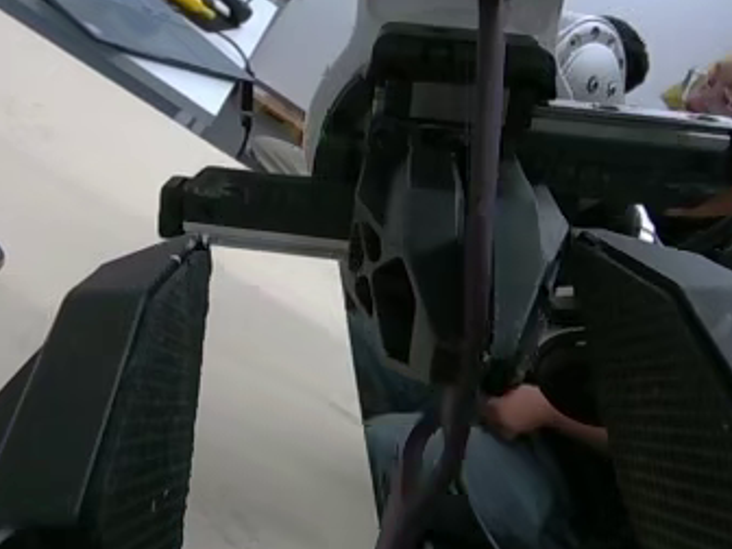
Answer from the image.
Q1. When you look at this photo, can you tell me which of the two, the spot at <53, 454> or the spot at <208, 225>, is positioned farther away from the camera that took it?
A1. The spot at <208, 225>, by depth.

Q2. Does the camera see the spot at <9, 83> at a greater distance than the spot at <558, 142>? (yes/no)
A2. Yes

Q3. From the camera's point of view, is the spot at <340, 62> or the spot at <282, 297> farther away?
A3. the spot at <282, 297>

